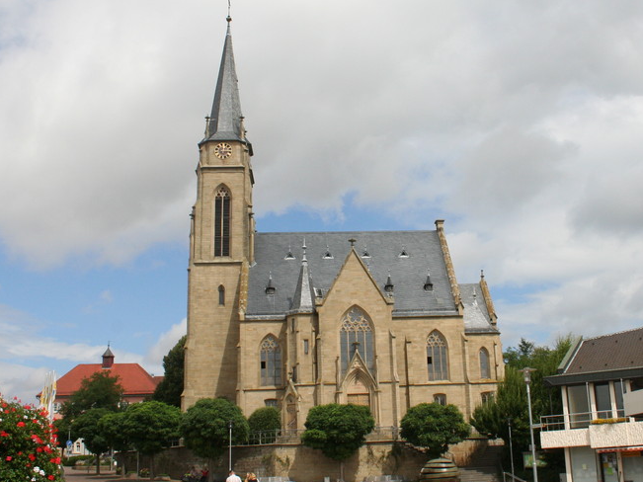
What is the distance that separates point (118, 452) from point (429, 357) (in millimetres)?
29678

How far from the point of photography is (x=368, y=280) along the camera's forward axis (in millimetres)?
57669

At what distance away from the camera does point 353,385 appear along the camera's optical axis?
5512 cm

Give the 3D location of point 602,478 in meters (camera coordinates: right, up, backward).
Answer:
(13.77, -11.63, -36.58)

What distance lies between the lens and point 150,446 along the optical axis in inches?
2060

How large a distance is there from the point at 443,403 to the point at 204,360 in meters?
18.6

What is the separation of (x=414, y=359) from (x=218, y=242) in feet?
60.0

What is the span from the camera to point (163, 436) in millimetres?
52035

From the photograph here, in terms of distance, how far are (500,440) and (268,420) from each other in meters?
16.2

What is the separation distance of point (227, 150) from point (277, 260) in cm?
1005

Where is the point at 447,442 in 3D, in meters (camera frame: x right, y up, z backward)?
(7.84, -12.51, -46.82)

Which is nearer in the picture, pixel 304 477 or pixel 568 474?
pixel 568 474

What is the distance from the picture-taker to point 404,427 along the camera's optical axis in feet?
159

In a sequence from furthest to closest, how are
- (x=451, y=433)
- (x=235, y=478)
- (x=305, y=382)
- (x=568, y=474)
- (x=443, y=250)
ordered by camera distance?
1. (x=443, y=250)
2. (x=305, y=382)
3. (x=451, y=433)
4. (x=568, y=474)
5. (x=235, y=478)

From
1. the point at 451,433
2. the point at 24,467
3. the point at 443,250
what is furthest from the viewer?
the point at 443,250

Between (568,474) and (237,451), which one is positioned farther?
(237,451)

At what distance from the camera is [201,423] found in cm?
4827

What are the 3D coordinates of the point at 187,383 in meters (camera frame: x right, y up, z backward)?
(-10.14, -10.82, -58.40)

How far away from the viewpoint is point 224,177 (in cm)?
6300

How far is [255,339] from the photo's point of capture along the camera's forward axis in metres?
58.3

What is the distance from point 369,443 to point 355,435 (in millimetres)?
2472

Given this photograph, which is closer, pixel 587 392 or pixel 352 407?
pixel 587 392

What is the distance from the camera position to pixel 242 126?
6571 cm
